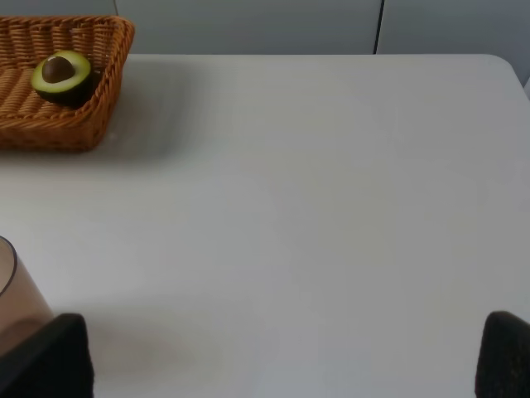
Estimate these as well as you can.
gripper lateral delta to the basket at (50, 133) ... left by 8.2 inches
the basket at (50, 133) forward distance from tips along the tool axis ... 14.8 inches
